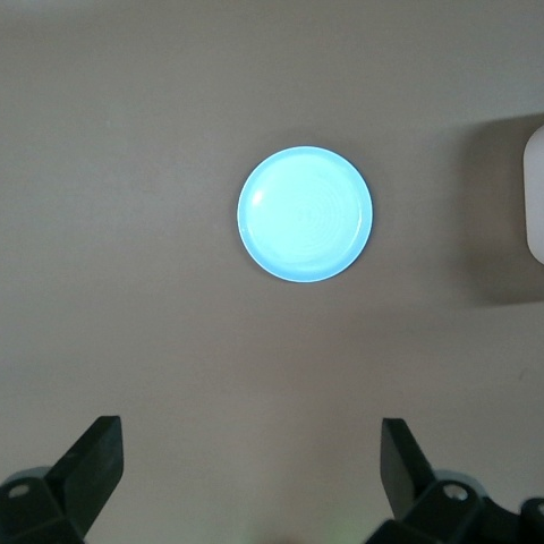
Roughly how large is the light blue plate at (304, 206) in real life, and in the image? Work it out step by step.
Actual size ≈ 18.6 cm
Edge pixels: (257, 262), (352, 166)
Size in the image = sqrt((352 - 257)^2 + (262 - 166)^2) = 135 px
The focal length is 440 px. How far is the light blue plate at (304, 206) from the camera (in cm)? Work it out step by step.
Depth = focal length * actual size / size in the image = 440 * 18.6 / 135 = 60.6 cm
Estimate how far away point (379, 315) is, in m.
0.640
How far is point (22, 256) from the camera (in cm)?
65.2
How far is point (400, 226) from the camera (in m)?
0.621
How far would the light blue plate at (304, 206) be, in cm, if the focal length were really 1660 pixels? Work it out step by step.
Depth = focal length * actual size / size in the image = 1660 * 18.6 / 135 = 228.7 cm
